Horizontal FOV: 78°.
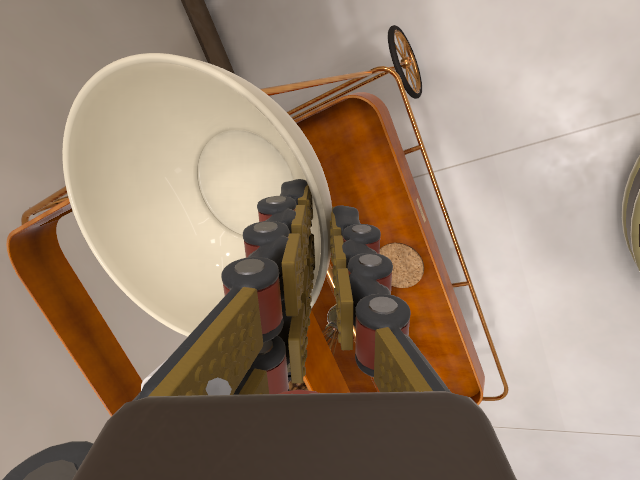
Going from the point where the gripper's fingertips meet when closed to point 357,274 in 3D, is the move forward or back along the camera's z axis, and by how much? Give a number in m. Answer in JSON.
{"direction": "back", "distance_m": 0.045}

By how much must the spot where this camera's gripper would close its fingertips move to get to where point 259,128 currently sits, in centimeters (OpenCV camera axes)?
(-3.4, -6.2, 4.6)

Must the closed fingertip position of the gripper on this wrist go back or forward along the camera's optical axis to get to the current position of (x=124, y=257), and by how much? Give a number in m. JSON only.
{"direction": "forward", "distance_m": 0.067}

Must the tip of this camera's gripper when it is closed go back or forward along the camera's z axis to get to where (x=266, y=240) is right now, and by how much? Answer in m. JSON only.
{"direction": "back", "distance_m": 0.049}

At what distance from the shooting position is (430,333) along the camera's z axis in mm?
824

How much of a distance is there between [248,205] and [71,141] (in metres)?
0.098

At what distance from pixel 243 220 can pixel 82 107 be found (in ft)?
0.345

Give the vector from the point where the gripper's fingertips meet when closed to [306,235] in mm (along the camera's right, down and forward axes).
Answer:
(-6, -2, -20)

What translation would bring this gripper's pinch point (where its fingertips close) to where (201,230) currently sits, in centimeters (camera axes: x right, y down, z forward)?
(-7.8, -0.7, 8.9)

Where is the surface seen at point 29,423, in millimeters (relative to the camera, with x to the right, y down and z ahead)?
(-412, 260, 557)

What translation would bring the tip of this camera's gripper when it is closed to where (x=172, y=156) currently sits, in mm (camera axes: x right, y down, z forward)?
(-90, -51, 70)

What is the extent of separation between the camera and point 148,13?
2.861 ft

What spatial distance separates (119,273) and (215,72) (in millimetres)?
140

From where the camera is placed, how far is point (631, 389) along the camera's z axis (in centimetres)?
95.5

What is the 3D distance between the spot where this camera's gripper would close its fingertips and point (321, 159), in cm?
61.9

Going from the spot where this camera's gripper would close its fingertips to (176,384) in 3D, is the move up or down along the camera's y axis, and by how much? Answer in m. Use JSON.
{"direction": "down", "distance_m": 0.024}

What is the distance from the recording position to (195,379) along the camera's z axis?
0.072m

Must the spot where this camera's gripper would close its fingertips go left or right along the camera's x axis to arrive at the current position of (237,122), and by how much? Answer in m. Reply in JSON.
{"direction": "left", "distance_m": 0.047}

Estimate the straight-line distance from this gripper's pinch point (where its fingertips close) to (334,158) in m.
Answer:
0.607

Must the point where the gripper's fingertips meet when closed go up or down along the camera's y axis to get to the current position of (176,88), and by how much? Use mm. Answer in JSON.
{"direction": "up", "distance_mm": 77}
